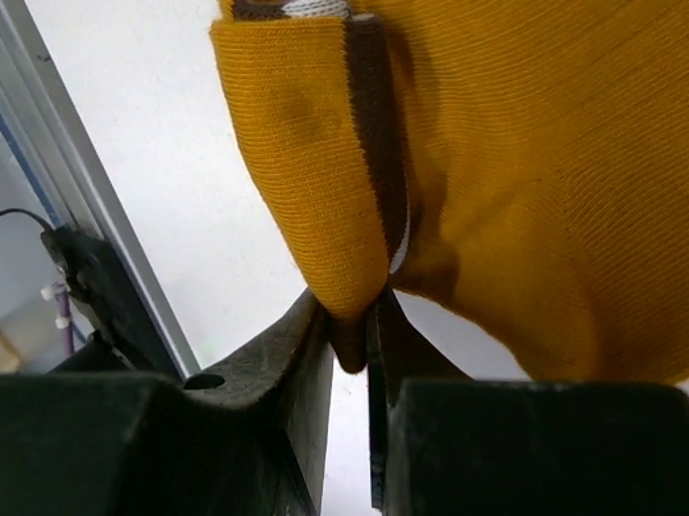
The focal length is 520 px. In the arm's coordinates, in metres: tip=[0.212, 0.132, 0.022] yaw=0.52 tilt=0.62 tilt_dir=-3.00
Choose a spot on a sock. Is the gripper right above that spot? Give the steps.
Sock: at (568, 91)
Where the gripper would land: (370, 266)
Error right in the image ≈ 0.045 m
Error up in the image ≈ 0.066 m
Image right, in the arm's axes = (cos(yaw), sin(yaw)) = (cos(0.52), sin(0.52)) = (0.868, 0.497)
Image up, in the arm's axes = (-sin(yaw), cos(yaw)) = (-0.497, 0.868)
Move = error right × image right + error up × image up = 0.045 × (0.868, 0.497) + 0.066 × (-0.497, 0.868) = (0.006, 0.080) m
Target = tip + move = (0.212, 0.132) + (0.006, 0.080) = (0.218, 0.212) m
Distance to move = √(0.006² + 0.080²) = 0.080 m
Lined up (within 0.02 m)? 0.080 ≥ 0.02, so no
